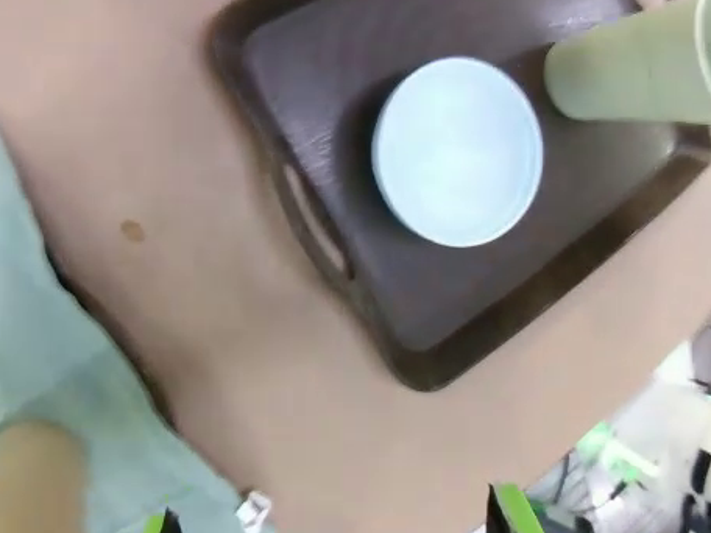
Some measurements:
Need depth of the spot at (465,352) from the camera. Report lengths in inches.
Around 15.3 inches.

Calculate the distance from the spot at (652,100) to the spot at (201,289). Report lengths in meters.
Around 0.308 meters.

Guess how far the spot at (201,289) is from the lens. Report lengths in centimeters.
Around 34.7 centimeters.

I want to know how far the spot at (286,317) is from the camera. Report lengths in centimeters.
Around 37.4 centimeters.

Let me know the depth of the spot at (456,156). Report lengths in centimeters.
Around 35.7 centimeters.

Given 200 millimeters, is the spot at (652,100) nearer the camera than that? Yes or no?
No.

